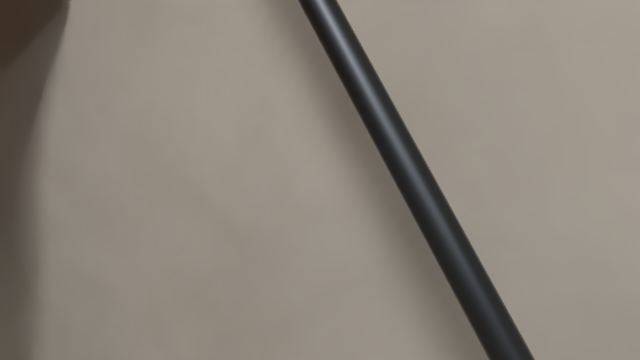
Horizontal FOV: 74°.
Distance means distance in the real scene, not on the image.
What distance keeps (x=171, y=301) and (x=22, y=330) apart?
2.285ft

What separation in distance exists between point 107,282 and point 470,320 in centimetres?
92.7

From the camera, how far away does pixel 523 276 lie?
594mm

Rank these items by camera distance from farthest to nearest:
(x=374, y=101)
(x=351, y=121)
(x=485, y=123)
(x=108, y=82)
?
1. (x=108, y=82)
2. (x=351, y=121)
3. (x=485, y=123)
4. (x=374, y=101)

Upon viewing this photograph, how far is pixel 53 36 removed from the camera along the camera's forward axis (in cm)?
110.2

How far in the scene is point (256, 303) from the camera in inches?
32.91

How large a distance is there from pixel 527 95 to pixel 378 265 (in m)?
0.339

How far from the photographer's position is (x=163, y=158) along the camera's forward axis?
93.4cm

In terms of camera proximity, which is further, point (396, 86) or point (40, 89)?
point (40, 89)

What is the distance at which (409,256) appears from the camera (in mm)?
673

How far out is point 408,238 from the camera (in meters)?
0.672

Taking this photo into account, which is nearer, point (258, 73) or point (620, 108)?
point (620, 108)

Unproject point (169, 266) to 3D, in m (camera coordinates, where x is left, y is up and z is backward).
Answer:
(0.337, -0.193, -0.952)

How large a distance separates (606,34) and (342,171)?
0.406m

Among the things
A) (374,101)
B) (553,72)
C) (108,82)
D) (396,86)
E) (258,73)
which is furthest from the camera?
(108,82)

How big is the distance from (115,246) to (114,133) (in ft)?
0.904

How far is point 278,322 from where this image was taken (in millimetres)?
813

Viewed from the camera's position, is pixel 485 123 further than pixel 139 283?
No

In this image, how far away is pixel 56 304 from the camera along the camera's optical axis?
119.5 cm

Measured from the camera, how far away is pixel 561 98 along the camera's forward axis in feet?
1.819

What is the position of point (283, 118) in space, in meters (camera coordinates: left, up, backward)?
(0.066, 0.111, -0.771)

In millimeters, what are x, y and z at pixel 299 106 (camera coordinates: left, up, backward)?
(36, 130, -752)

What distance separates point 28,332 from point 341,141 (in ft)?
3.934
